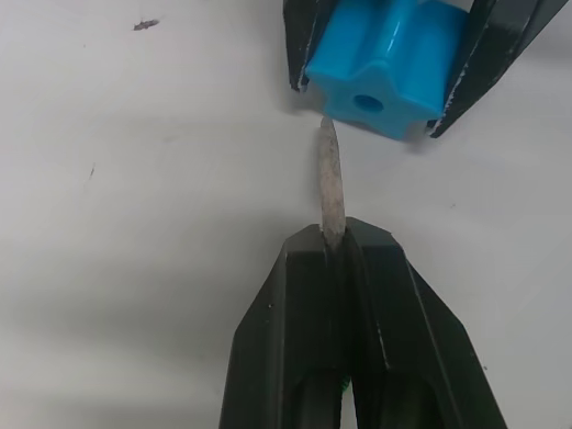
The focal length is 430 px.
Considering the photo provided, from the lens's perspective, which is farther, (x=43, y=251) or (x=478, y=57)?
(x=43, y=251)

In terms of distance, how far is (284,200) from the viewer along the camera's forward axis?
11.1cm

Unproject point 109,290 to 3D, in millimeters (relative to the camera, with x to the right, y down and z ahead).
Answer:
(-44, 19, 110)

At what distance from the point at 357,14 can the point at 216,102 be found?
44 mm

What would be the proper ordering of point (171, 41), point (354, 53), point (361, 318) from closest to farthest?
1. point (361, 318)
2. point (354, 53)
3. point (171, 41)

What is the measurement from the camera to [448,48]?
3.74 inches

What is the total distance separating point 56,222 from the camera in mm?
115

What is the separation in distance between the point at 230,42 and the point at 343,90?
42 mm

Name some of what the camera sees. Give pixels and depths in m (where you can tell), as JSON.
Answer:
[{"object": "lace", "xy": [329, 178]}, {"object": "blue block", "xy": [387, 34], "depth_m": 0.090}]

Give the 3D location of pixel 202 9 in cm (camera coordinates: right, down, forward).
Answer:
(-2.5, -6.1, 12.7)

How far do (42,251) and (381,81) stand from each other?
9.5 centimetres

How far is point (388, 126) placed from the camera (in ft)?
0.356

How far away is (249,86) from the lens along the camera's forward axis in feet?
0.392

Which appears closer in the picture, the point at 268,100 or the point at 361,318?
the point at 361,318

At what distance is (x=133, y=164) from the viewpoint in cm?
11.7

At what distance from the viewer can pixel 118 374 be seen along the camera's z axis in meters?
0.106

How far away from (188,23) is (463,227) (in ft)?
0.319

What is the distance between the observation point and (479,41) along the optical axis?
0.087m
